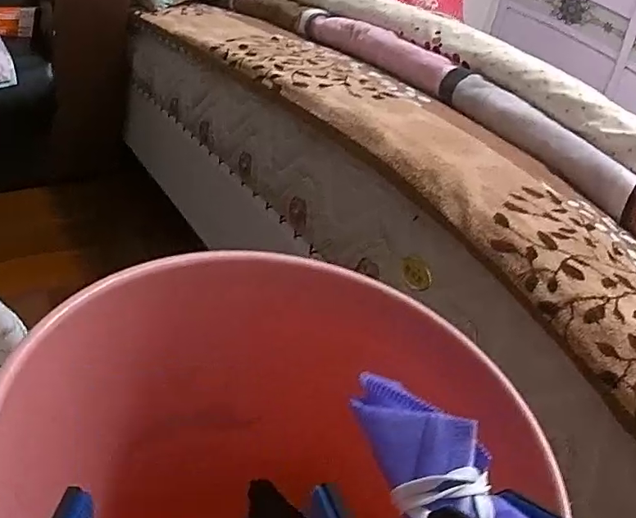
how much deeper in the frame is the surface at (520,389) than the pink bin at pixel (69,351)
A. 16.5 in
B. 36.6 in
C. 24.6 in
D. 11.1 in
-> D
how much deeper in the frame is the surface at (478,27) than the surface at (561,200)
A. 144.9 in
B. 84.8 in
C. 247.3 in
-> B
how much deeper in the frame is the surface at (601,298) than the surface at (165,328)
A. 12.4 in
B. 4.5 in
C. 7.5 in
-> C
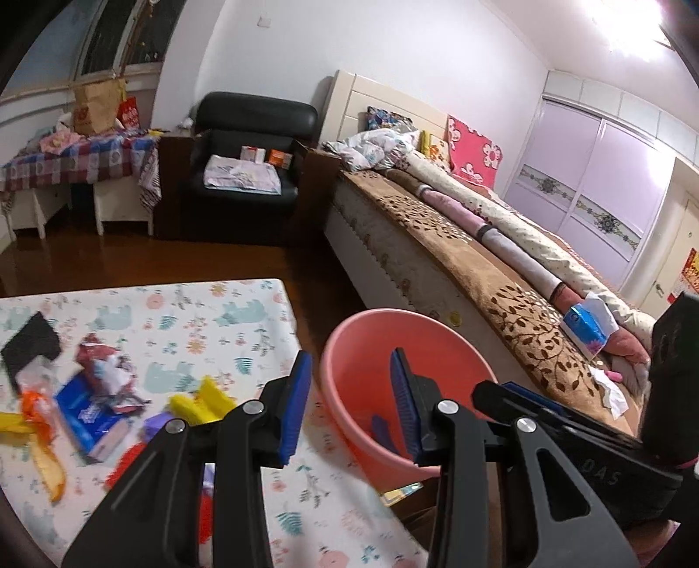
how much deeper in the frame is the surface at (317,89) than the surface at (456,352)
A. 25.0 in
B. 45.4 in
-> B
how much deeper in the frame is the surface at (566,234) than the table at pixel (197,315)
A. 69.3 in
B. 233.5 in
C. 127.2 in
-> A
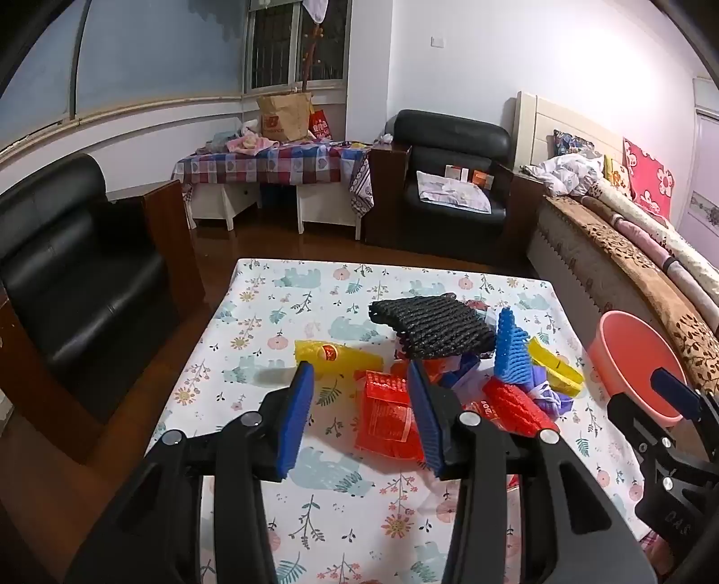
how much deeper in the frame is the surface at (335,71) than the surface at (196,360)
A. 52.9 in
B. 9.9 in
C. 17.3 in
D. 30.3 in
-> A
